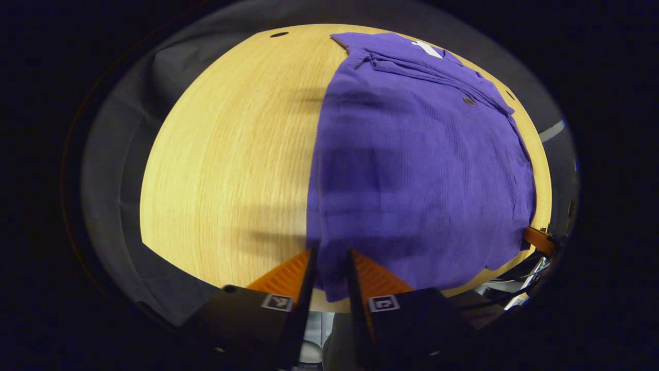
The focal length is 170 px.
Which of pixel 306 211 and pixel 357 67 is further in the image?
pixel 357 67

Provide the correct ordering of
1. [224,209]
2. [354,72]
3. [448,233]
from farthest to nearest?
[354,72]
[224,209]
[448,233]

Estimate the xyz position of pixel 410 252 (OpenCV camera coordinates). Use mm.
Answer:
(77, 68, 132)

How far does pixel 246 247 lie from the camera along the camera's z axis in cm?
14.5

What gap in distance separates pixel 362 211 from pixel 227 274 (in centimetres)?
17.3

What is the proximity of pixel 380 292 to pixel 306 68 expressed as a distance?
0.999ft

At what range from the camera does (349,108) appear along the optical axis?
0.16 meters

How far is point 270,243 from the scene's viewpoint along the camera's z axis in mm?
146

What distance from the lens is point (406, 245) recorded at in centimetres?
13.3

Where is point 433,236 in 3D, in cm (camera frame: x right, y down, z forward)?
(10.2, 5.2, 13.1)

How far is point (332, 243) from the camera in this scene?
0.14 m

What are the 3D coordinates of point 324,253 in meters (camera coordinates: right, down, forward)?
(-0.004, 0.065, 0.136)

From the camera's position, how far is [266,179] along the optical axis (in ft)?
0.51

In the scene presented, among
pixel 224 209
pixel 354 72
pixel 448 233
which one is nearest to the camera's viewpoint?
pixel 448 233

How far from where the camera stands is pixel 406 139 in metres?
0.15

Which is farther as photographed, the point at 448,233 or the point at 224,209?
the point at 224,209

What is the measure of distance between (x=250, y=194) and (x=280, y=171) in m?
0.04

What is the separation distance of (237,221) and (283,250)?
0.191 feet

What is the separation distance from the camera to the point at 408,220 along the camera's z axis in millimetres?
138

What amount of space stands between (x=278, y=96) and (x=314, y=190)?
15.0 cm

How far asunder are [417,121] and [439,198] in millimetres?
101

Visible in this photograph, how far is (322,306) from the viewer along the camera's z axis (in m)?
0.13

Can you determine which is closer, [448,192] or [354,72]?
[448,192]
